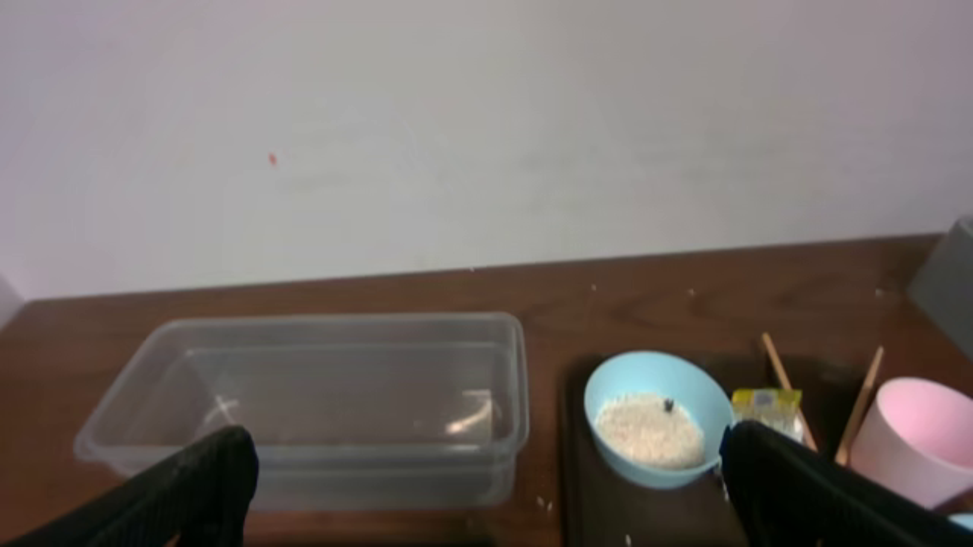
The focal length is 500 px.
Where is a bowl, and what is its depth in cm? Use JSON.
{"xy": [633, 373], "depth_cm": 45.6}
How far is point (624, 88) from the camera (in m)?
0.505
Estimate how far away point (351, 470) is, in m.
0.348
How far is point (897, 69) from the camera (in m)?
0.514
